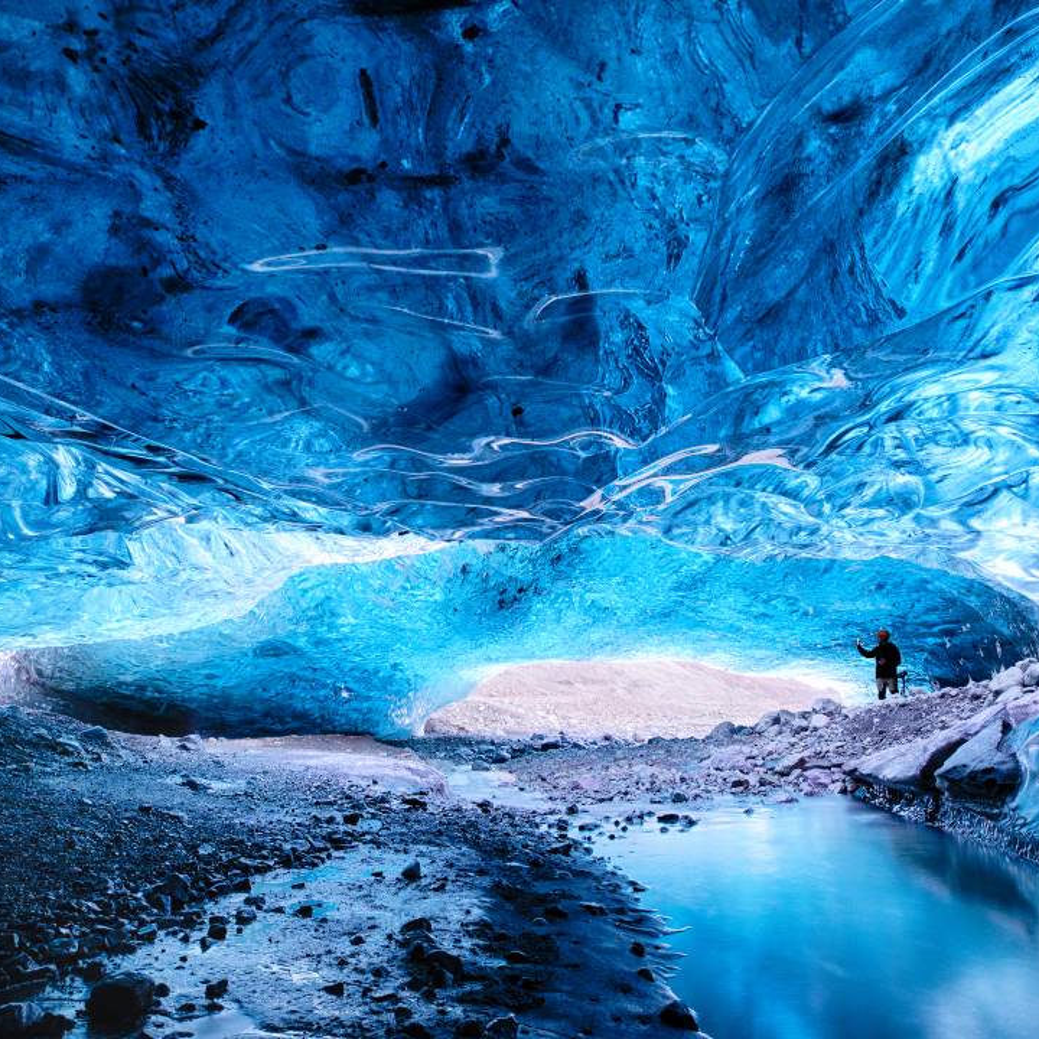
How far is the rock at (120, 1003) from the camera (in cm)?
219.3
